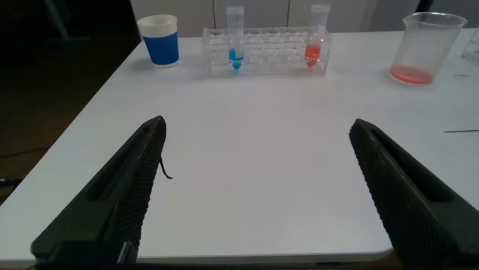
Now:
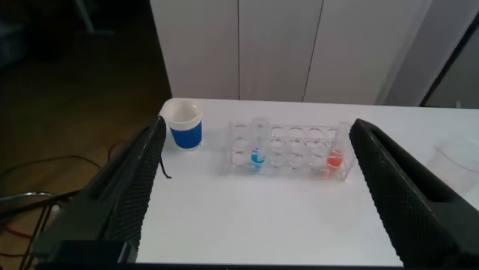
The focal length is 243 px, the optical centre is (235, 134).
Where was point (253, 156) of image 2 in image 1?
[231, 53]
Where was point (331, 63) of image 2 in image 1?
hidden
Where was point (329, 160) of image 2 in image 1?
[307, 51]
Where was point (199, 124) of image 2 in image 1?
[175, 34]
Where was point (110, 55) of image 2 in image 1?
[86, 57]
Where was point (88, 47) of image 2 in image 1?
[63, 52]
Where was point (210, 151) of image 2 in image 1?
[189, 67]
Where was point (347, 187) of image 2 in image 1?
[328, 79]
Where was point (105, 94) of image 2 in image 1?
[82, 92]
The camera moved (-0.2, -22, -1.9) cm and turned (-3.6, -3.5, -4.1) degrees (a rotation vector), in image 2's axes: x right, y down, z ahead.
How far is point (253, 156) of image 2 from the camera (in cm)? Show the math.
Same point in image 1: (231, 53)
Lens distortion: small
With the camera's turn undone = (231, 53) rotated by (3.6, 3.5, 4.1) degrees = (252, 36)
Disparity in y = 36 - 156 = -120 px
Pixels from centre = 36 - 134 = -98 px
Depth = (focal length * move down - pixels from centre * move ahead) / disparity = (243 * (-22) - (-98) * (-1.9)) / (-120) = (-5346 - 186.2) / (-120) = -5532.2 / (-120) = 46.1 cm
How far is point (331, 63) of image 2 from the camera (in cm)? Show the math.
Same point in image 1: hidden, so can't triangulate
Depth by eye ≈ 121.4 cm
